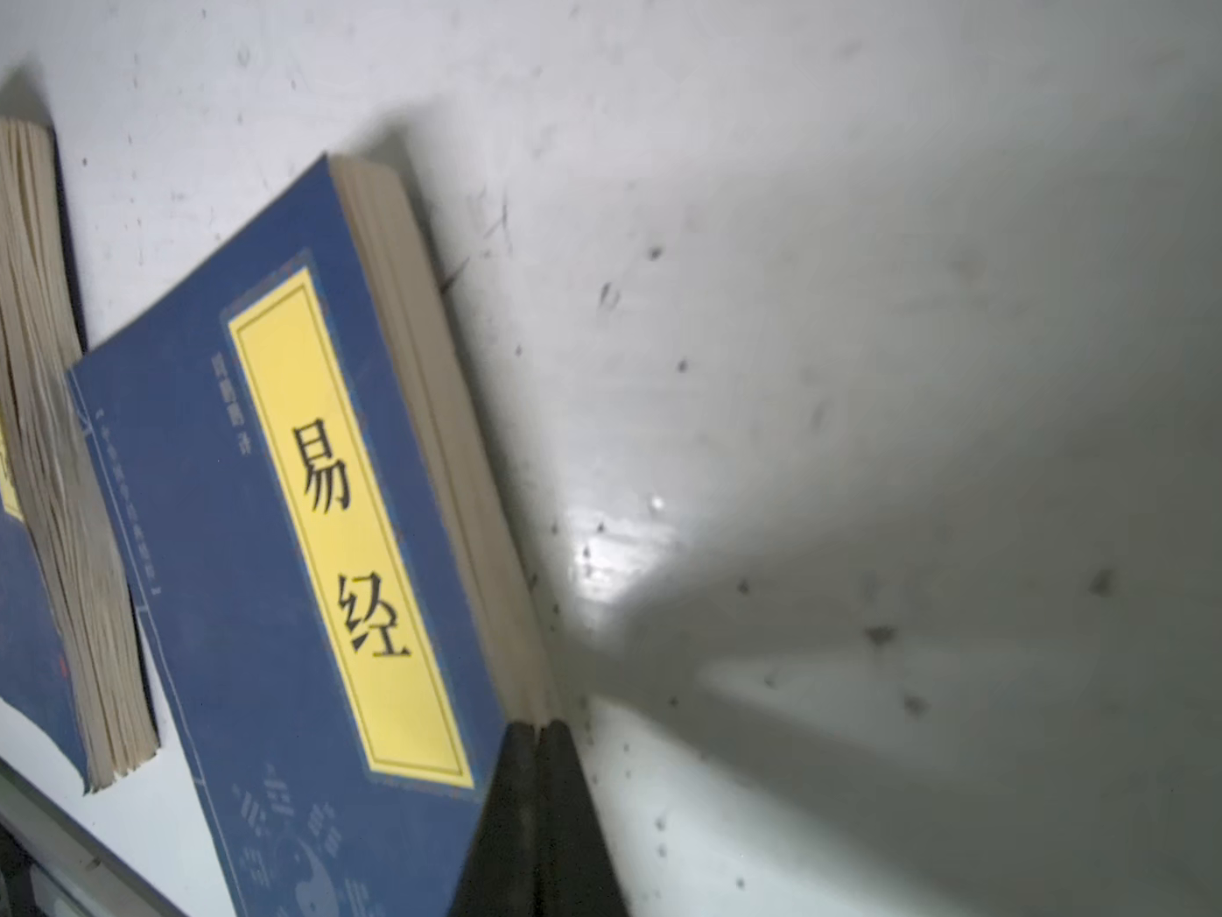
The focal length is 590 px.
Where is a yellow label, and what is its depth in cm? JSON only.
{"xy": [361, 588], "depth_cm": 11.1}
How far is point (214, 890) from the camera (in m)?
0.195
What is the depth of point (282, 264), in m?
0.105
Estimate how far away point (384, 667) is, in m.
0.111
